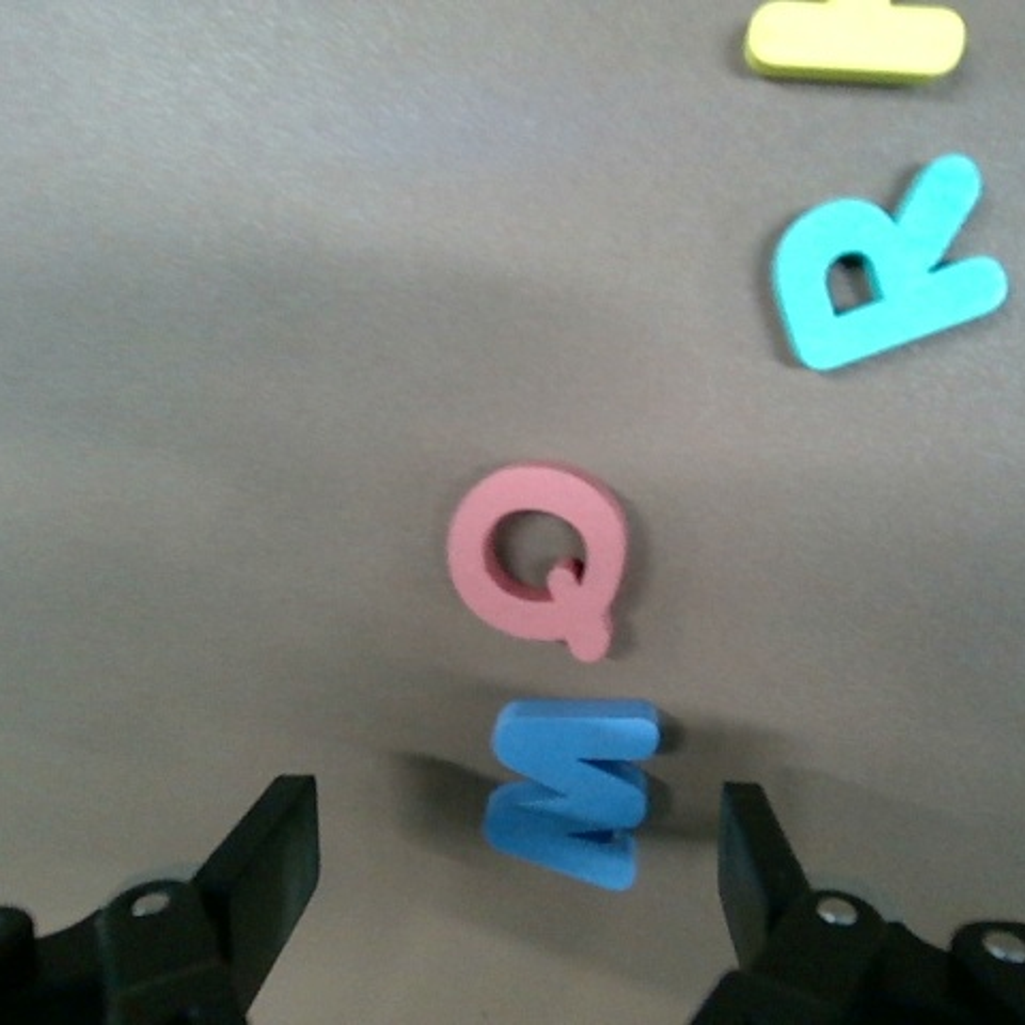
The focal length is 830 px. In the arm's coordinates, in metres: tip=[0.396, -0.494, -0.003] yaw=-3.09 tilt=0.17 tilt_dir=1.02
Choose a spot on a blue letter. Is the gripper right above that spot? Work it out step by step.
Blue letter: at (569, 791)
Where the gripper would land: (518, 834)
Gap right in the image: about 0.011 m
Gap up in the image: about 0.010 m
Image right, in the arm's axes = (cos(yaw), sin(yaw)) = (cos(-3.09), sin(-3.09)) = (-0.999, -0.052)
Image up, in the arm's axes = (-sin(yaw), cos(yaw)) = (0.052, -0.999)
Move = gap right * image right + gap up * image up = 0.011 * (-0.999, -0.052) + 0.010 * (0.052, -0.999) = (-0.010, -0.011) m
Target = tip + move = (0.396, -0.494) + (-0.010, -0.011) = (0.386, -0.505) m
Length of the move = sqrt((-0.010)^2 + (-0.011)^2) = 0.015 m
Lined up (within 0.02 m)? 0.015 < 0.02, so yes
